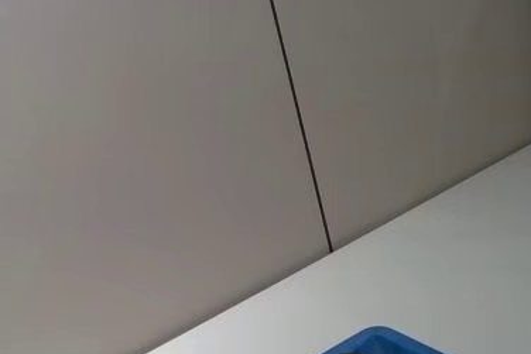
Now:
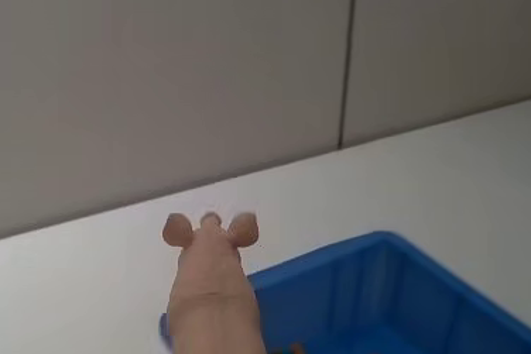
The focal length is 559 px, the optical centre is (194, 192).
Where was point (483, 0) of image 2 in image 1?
[421, 86]
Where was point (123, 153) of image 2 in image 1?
[121, 308]
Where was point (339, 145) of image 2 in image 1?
[330, 248]
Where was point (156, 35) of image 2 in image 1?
[126, 195]
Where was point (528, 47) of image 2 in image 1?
[480, 114]
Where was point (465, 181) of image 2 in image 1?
[455, 254]
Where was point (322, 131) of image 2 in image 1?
[309, 240]
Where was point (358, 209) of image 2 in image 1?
[357, 308]
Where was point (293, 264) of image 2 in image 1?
out of view
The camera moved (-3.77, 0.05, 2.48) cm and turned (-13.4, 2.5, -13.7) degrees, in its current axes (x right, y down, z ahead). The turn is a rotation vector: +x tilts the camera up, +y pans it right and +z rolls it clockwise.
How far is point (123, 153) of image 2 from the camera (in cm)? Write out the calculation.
In image 1: (121, 308)
Lens distortion: small
With the camera's turn undone = (121, 308) rotated by (13.4, -2.5, 13.7) degrees = (88, 154)
Parallax in x = 88 − 123 = -35 px
Pixels from centre = 88 − 194 = -106 px
Depth = (focal length × move right − pixels from centre × move ahead) / parallax = (559 × (-3.77) − (-106) × 2.48) / (-35) = (-2107.43 − (-262.88)) / (-35) = -1844.55 / (-35) = 52.7 cm
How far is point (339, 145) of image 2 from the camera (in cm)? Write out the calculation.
In image 1: (330, 248)
Lens distortion: small
With the camera's turn undone = (330, 248) rotated by (13.4, -2.5, 13.7) degrees = (303, 145)
Parallax in x = 303 − 339 = -36 px
Pixels from centre = 303 − 194 = 109 px
Depth = (focal length × move right − pixels from centre × move ahead) / parallax = (559 × (-3.77) − 109 × 2.48) / (-36) = (-2107.43 − 270.32) / (-36) = -2377.75 / (-36) = 66.0 cm
